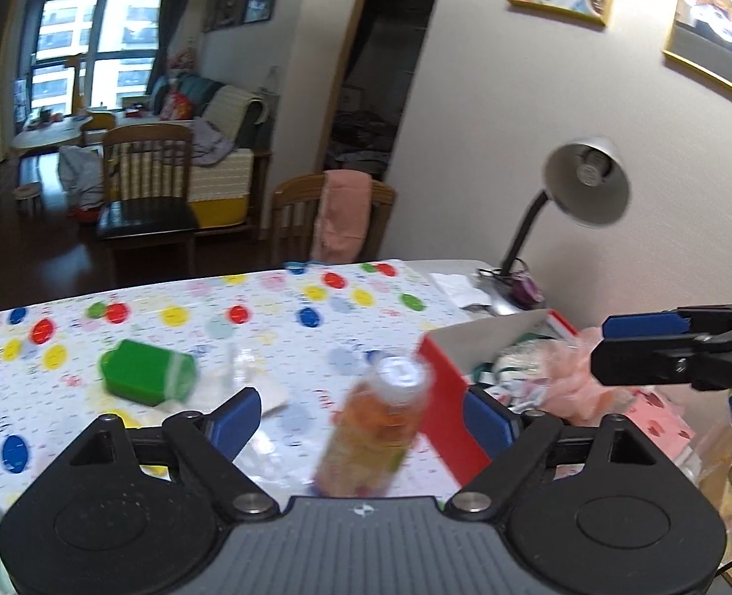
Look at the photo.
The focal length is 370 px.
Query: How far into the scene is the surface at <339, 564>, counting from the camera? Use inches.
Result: roughly 1.8in
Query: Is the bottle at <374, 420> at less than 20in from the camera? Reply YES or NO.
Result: YES
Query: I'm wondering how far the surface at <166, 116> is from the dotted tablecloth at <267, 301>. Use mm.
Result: roughly 3037mm
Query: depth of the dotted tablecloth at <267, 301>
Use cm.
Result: roughly 56.8cm
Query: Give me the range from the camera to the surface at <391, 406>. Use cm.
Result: roughly 24.3cm
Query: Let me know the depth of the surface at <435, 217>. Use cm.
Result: roughly 110.2cm
